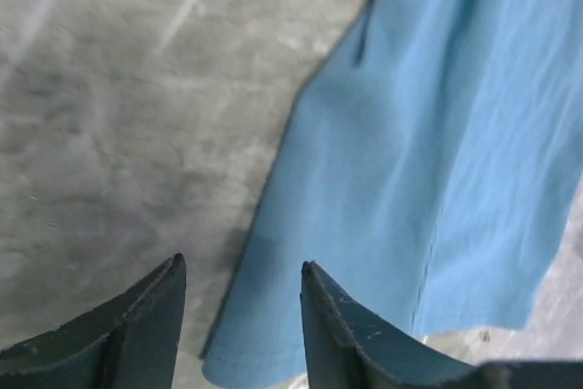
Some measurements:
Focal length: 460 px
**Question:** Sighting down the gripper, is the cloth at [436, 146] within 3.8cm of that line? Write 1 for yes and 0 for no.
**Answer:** 0

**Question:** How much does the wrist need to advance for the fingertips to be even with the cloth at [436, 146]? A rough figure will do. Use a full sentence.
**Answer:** Looking down the gripper's axis, the fingertips are behind the cloth at [436, 146] by 7cm.

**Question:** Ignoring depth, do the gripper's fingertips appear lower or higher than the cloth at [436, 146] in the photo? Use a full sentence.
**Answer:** In the photo, the gripper's fingertips appear lower than the cloth at [436, 146].

